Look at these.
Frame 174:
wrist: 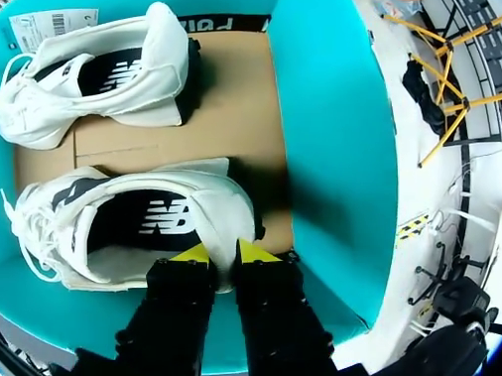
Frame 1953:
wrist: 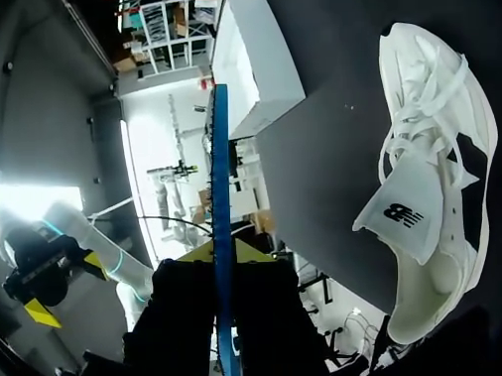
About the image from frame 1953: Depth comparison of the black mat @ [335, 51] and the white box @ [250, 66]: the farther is the white box.
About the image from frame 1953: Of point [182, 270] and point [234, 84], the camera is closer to point [182, 270].
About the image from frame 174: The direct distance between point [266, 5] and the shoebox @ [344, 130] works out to 0.158 m.
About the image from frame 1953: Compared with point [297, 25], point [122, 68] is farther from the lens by 3.287 m.
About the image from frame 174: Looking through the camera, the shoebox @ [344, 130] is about 0.120 m away.
